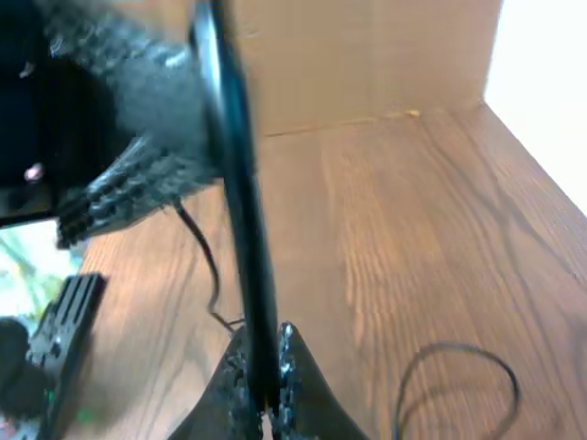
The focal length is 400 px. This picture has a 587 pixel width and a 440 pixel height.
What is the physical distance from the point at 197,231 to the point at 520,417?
20.04 inches

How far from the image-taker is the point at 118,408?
48.3cm

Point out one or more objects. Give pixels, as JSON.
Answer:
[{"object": "taut black cable", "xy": [240, 220]}]

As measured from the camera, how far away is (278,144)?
0.852 m

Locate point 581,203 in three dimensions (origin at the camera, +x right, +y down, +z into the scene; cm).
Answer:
(41.5, -2.4, 60.8)

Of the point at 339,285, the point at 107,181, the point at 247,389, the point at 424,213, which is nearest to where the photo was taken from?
the point at 247,389

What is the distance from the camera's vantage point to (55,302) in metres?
0.596

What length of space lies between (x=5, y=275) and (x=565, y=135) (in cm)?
148.7

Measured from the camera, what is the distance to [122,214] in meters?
0.097

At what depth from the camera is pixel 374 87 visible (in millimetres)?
817

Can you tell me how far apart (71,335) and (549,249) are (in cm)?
67.8

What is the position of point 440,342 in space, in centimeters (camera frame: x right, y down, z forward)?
(17.6, 14.8, 49.3)

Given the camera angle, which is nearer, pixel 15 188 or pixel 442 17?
pixel 15 188

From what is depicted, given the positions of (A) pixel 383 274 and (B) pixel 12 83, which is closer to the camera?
(B) pixel 12 83

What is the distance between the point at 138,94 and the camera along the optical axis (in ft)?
0.264

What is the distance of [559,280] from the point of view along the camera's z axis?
53.4 centimetres

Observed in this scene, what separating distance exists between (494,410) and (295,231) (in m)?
0.357

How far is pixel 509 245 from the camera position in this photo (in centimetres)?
58.4
